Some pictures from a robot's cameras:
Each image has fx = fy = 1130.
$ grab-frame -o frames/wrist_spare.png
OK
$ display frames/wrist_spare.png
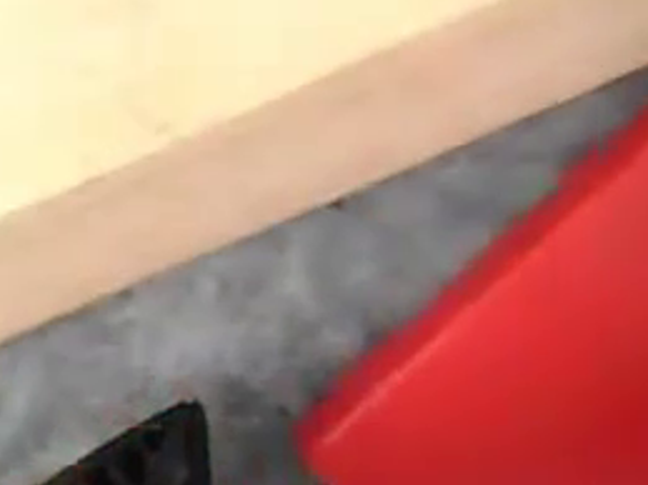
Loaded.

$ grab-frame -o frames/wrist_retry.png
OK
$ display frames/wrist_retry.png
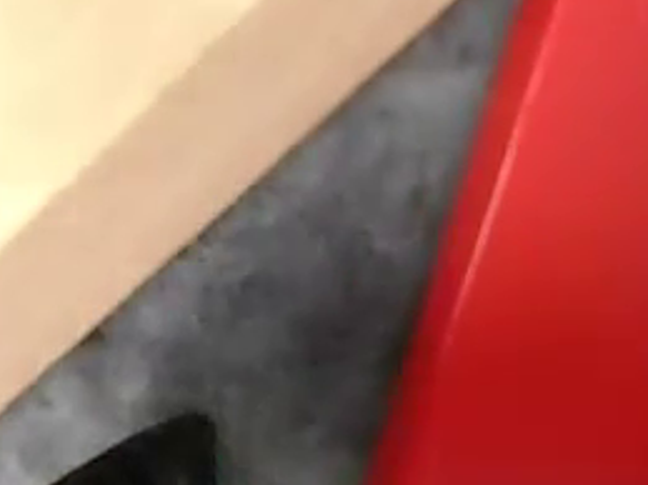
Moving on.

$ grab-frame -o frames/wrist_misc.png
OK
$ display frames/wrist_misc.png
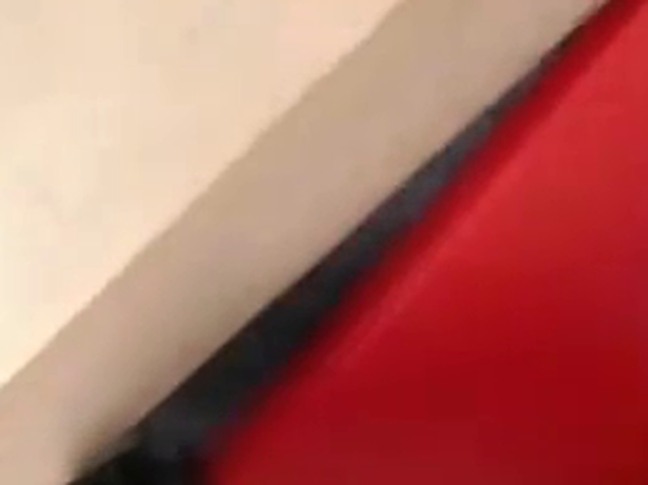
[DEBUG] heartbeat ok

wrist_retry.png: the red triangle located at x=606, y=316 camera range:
4.1 in
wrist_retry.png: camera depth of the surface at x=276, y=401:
4.6 in
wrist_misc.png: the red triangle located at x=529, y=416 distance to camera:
4.3 in
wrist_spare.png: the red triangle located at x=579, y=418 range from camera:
4.8 in
